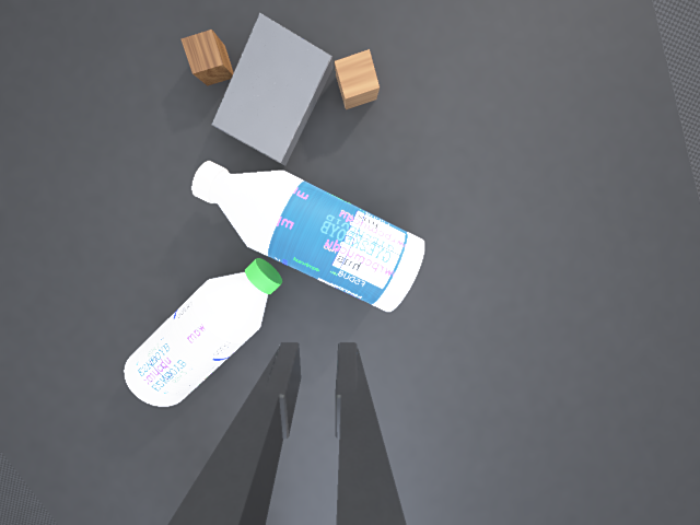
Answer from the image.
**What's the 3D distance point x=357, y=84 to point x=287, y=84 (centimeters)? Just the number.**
5.6

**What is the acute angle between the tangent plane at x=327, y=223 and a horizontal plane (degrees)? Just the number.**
25

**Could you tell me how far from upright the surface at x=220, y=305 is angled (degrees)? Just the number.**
56

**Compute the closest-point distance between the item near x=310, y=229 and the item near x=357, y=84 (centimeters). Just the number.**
7.1

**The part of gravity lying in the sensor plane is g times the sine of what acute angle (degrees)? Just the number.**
11

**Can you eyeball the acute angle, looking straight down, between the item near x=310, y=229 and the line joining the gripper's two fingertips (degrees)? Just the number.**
26

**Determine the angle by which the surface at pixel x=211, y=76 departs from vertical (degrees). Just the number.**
0

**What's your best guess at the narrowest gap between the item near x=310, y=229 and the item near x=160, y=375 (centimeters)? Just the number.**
0.8

